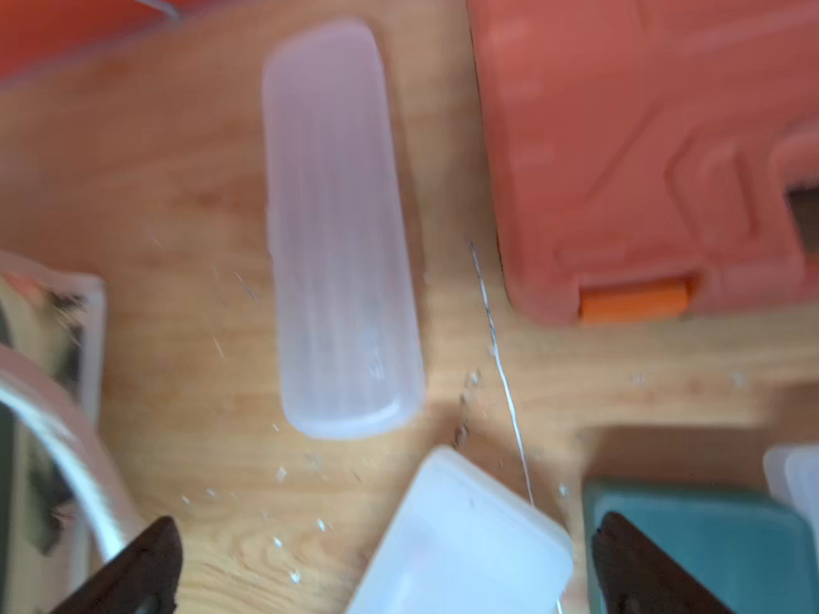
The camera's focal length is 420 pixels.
approach-axis distance from the gripper tips to the pencil case at pixel <342, 230>	0.17 m
approach-axis distance from the gripper tips to the orange tool case at pixel <681, 125>	0.09 m
sideways alignment to the orange tool case at pixel <681, 125>	right: 0.10 m
the pencil case at pixel <342, 230> left/right of gripper	left
up-down alignment to the orange tool case at pixel <681, 125>, tool frame	up: 0.07 m
